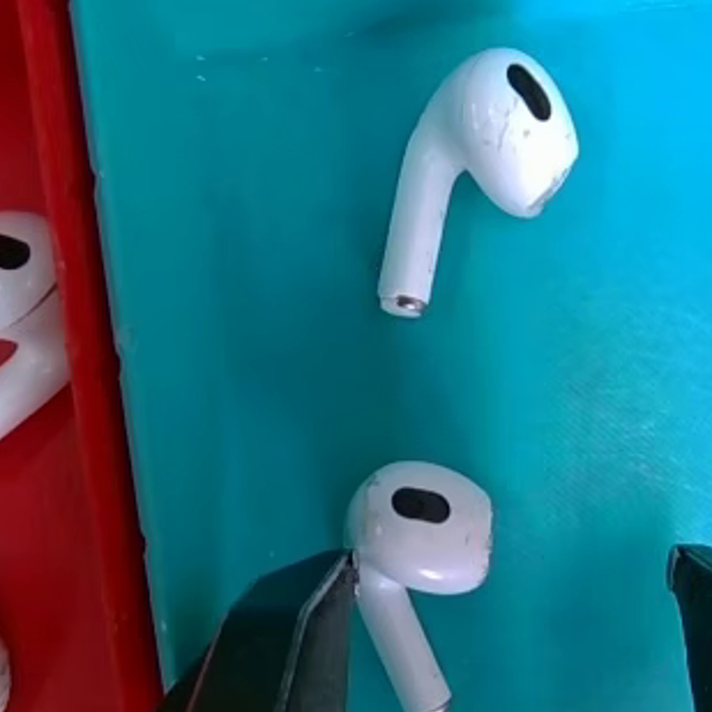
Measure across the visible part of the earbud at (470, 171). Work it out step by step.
True size ≈ 3.1 cm
Edges: (377, 289), (547, 76)
Apparent size = sqrt((547 - 377)^2 + (289 - 76)^2) = 273 px
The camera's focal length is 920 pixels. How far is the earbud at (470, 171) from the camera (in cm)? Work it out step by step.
Distance from the camera = focal length * true size / apparent size = 920 * 3.1 / 273 = 10.4 cm
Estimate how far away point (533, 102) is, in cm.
10.2
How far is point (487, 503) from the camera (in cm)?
11.0
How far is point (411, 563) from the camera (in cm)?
10.4
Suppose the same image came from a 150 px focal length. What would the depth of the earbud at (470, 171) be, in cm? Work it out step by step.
Distance from the camera = focal length * true size / apparent size = 150 * 3.1 / 273 = 1.7 cm
